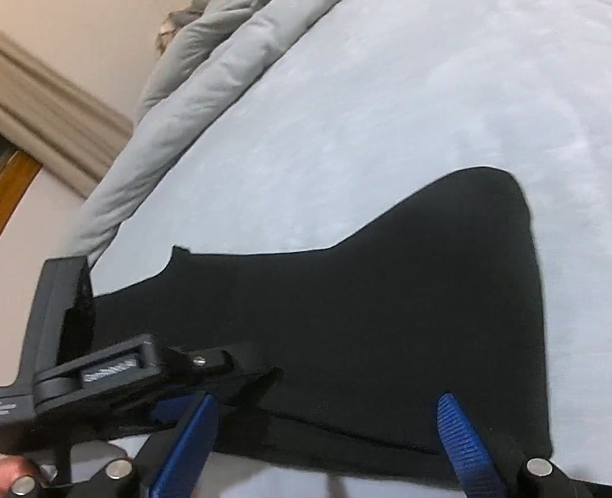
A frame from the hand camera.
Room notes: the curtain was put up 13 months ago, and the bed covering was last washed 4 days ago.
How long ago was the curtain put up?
13 months ago
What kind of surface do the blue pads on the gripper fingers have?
The blue pads have a ridged, finely textured surface.
Give me the range from the camera to the rumpled grey duvet at pixel (257, 25). Answer in cm. Number only.
79.6
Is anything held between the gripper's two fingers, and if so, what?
No, nothing is held between them
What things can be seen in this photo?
A dark piece of cloth, a pale bed covering, a bunched-up grey duvet, a beige curtain and parts of a black gripper with blue pads are in view.
What's the camera depth reading for the point at pixel (386, 327)? Answer in cm. Number only.
20.9
